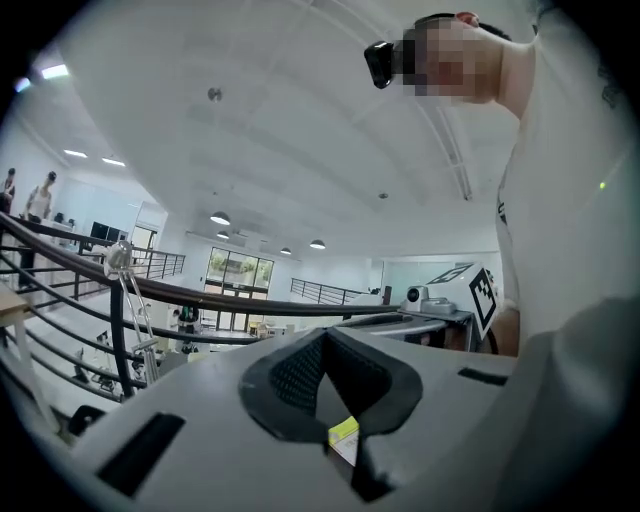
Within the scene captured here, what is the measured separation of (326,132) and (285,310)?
9.609ft

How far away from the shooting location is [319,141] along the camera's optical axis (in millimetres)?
2498

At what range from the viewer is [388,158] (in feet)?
8.364

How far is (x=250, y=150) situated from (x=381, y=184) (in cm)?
320.0

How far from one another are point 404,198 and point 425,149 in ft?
5.683

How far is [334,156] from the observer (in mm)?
2831

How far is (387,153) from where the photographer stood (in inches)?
96.02

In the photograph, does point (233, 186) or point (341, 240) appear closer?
point (233, 186)

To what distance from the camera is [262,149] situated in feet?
9.231

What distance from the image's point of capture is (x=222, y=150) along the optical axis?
109.08 inches

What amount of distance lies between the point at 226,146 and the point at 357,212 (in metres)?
4.278

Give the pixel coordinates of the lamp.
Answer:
(118, 259)

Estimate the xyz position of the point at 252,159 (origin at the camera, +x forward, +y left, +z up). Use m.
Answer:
(3.128, 1.667, 2.328)

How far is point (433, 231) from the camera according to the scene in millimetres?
3385

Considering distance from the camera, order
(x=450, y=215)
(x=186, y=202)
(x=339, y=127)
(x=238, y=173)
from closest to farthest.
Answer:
1. (x=339, y=127)
2. (x=450, y=215)
3. (x=238, y=173)
4. (x=186, y=202)

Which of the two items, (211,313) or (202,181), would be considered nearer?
(202,181)

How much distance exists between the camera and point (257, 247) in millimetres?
6779

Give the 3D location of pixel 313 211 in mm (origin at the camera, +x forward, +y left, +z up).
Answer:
(5328, 275, 1578)
